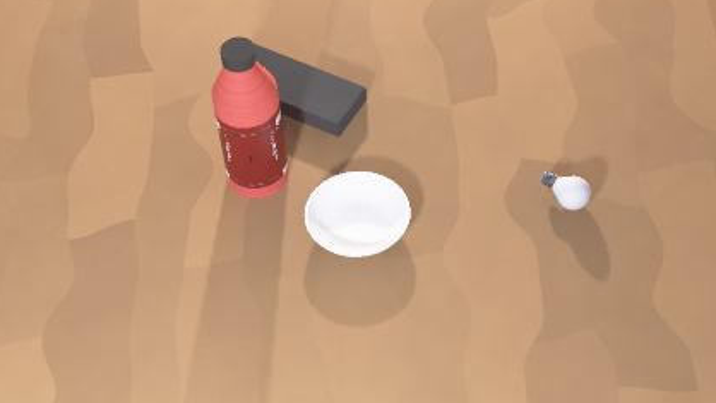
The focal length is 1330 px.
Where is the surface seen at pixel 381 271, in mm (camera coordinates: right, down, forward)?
(21, 63, 1193)

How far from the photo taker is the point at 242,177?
122.8 cm

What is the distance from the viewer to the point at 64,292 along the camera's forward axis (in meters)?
1.195

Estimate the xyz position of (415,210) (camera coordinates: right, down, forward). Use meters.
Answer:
(0.053, 0.008, 1.233)

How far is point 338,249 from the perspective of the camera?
47.16 inches

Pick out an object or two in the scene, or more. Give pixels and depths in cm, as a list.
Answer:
- bowl [357,213]: 122.9 cm
- bottle [249,122]: 116.4 cm
- bulb [567,189]: 120.4 cm

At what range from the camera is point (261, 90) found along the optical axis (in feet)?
3.782

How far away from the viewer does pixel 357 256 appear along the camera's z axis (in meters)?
1.179

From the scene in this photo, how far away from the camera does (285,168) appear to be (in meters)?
1.246

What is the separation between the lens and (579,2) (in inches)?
54.68

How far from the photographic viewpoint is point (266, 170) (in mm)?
1221

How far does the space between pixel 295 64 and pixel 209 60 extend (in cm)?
9.7
